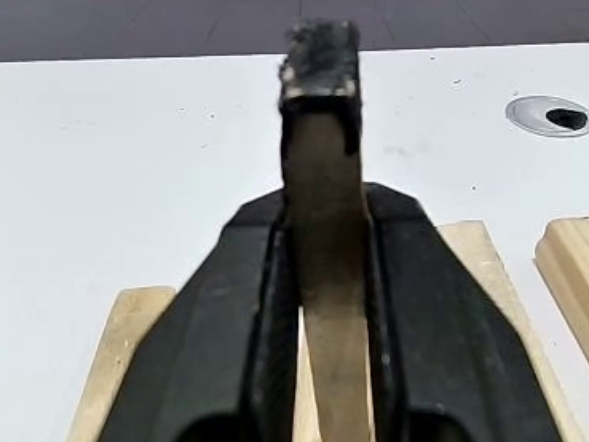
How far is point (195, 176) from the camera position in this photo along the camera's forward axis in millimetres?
292

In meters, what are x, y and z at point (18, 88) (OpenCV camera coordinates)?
(-0.211, -0.104, 0.403)

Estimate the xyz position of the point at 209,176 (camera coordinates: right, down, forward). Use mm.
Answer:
(-49, -27, 291)

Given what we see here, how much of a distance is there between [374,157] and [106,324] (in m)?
0.17

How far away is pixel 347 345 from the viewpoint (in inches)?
3.57

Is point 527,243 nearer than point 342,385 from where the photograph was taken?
No

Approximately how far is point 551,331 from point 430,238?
0.487ft

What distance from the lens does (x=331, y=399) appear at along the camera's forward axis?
0.331ft

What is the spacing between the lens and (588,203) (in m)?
0.24

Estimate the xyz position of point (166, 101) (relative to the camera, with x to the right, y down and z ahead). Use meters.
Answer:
(-0.093, -0.089, 0.368)

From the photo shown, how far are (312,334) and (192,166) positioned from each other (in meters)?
0.23

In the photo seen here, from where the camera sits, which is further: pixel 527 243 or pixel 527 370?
pixel 527 243

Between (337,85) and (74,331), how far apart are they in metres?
0.18

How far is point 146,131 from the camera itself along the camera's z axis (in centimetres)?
33.5

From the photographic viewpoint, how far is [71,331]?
211 mm

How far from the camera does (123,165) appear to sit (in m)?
0.31

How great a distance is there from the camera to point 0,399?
7.52 inches

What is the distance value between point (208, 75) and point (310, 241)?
354 millimetres

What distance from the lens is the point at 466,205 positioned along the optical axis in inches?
9.80

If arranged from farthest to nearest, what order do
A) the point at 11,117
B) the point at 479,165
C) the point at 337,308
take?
the point at 11,117 > the point at 479,165 > the point at 337,308

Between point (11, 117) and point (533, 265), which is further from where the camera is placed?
point (11, 117)

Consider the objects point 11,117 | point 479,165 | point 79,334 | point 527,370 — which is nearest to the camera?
point 527,370

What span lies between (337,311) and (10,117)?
1.175 ft
